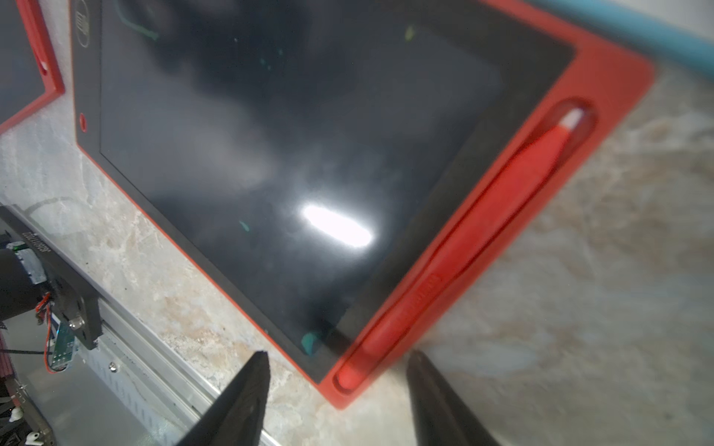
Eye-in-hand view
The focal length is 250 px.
wrist cam says up or down from the gripper's centerline for the red-framed writing tablet seen at (x=289, y=154)?
up
Check: the metal base rail seen at (x=127, y=347) lies to the left of the end effector? Answer yes or no.
yes
Sideways, where's the red-framed writing tablet seen at (x=289, y=154) compared to the fingertips? (in inches) Number only. Count right as positive.
-0.8
How far forward, along the gripper's axis, is the metal base rail seen at (x=127, y=347) from the tips of the jaws? (in inches) Number only.
3.5
